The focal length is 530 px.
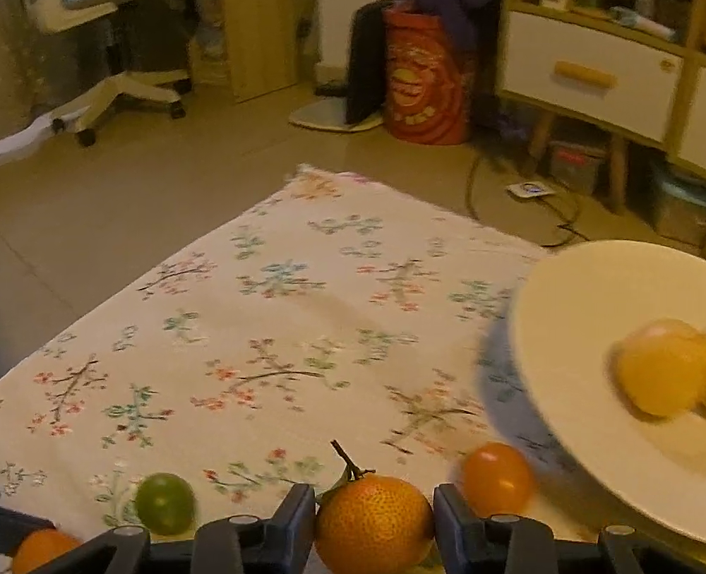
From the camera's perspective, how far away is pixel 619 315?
0.282 metres

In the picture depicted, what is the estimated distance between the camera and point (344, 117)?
4.369 feet

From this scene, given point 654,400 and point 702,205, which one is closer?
point 654,400

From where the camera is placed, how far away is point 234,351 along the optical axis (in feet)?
0.946

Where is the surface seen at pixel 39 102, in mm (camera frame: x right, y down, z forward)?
(-1180, -752, 1664)

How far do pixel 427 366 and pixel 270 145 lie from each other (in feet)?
3.918

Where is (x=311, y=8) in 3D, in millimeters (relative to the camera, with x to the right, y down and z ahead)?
(-150, -990, 1668)

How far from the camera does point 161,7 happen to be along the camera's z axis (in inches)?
65.16

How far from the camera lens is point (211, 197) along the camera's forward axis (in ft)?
3.792

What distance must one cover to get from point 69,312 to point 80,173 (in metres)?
0.666

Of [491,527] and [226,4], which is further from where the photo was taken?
[226,4]

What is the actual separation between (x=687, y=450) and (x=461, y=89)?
115.7cm

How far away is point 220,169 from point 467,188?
1.969 feet

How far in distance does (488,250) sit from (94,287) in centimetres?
80.9

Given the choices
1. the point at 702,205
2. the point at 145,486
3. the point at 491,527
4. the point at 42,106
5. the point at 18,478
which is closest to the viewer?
the point at 491,527

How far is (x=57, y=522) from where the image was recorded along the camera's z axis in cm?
20.3

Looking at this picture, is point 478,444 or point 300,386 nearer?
point 478,444

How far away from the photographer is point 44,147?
62.35 inches

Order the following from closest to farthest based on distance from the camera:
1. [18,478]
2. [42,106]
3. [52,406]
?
[18,478], [52,406], [42,106]

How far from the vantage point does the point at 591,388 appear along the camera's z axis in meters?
0.244

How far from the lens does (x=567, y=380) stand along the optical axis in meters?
0.238

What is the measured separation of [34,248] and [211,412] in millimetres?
1046

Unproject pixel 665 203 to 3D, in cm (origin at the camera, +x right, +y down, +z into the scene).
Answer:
(63.8, -19.7, 94.5)
